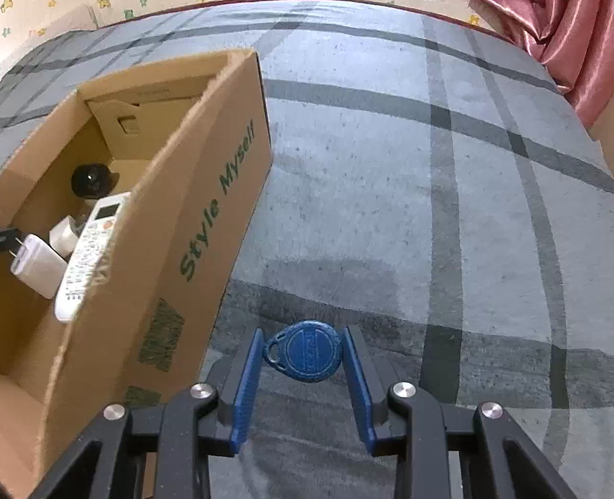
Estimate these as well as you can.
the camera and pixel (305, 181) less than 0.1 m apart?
No.
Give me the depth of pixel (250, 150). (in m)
About 0.213 m.
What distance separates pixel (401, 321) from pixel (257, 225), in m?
About 0.132 m.
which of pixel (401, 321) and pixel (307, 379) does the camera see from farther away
Pixel (401, 321).
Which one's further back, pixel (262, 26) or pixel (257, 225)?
Pixel (262, 26).
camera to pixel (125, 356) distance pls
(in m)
About 0.100 m.
